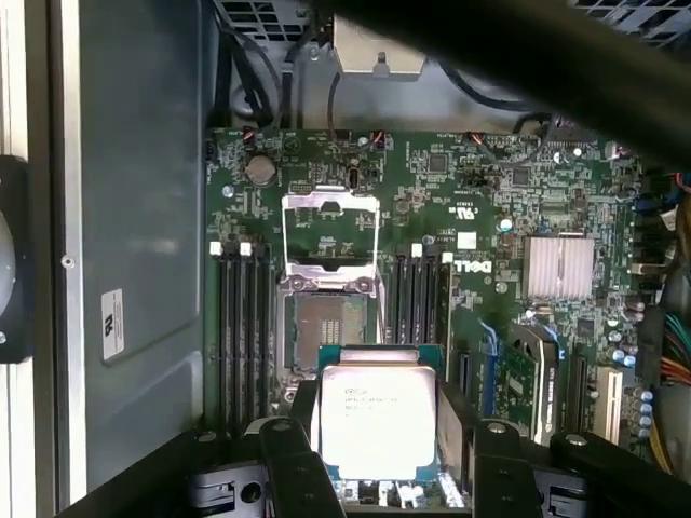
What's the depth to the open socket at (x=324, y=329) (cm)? 30.2 cm
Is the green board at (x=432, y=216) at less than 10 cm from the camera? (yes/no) No
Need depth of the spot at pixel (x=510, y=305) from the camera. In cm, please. 30.2 cm
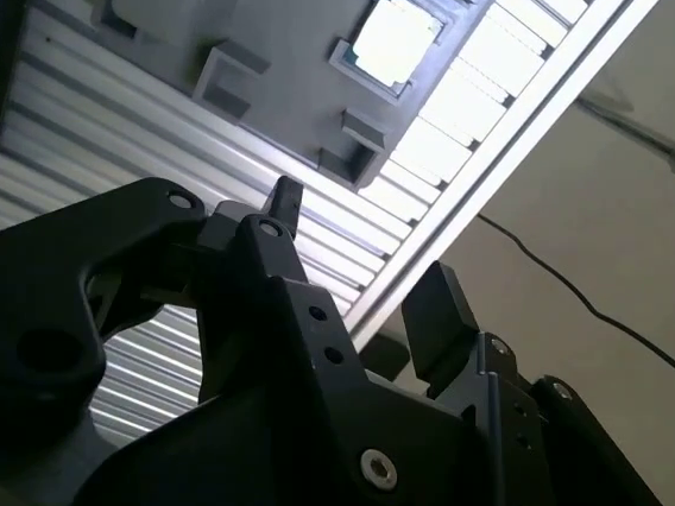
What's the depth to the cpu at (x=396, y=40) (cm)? 30.2 cm
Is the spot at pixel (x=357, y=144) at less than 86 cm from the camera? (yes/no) Yes
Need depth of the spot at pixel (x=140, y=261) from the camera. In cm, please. 9.2 cm
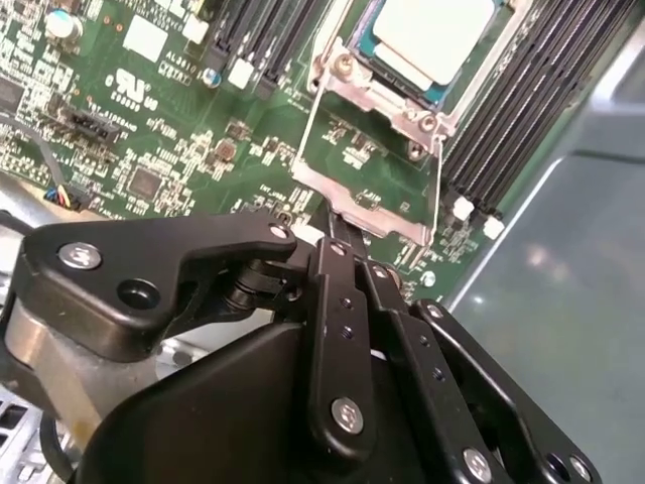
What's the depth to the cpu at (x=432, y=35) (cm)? 16.5 cm
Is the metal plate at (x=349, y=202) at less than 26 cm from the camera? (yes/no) Yes
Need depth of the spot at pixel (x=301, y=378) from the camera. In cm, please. 7.3 cm
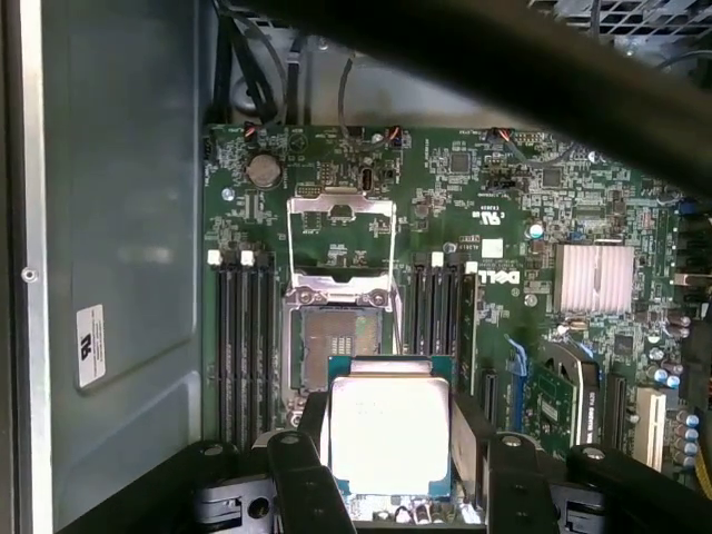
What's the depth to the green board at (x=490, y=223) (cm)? 27.7 cm
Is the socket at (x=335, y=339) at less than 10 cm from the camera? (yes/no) No
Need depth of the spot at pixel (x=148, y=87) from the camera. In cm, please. 20.8 cm
